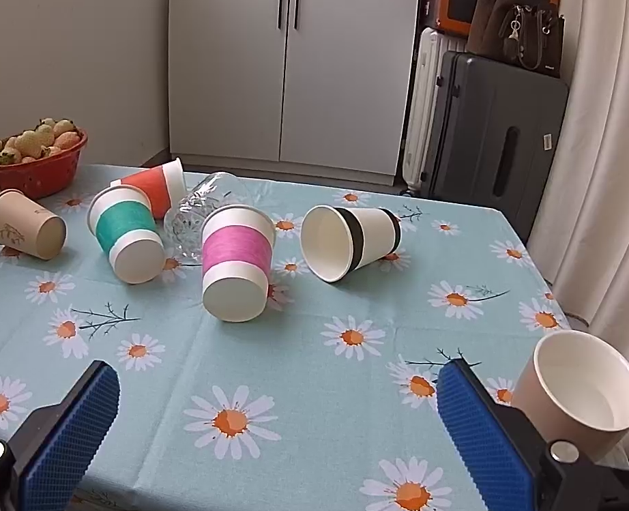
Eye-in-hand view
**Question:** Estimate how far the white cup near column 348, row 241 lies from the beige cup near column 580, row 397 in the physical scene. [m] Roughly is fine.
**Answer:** Looks like 0.25 m.

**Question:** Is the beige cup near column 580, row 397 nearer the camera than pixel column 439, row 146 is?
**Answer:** Yep

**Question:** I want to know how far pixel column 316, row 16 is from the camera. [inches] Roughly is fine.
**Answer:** Around 57 in.

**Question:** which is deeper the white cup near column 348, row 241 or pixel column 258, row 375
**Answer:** That's the white cup near column 348, row 241.

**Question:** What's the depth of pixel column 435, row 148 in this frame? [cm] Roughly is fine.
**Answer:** Roughly 134 cm.

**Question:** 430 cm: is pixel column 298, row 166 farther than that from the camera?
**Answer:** Nope

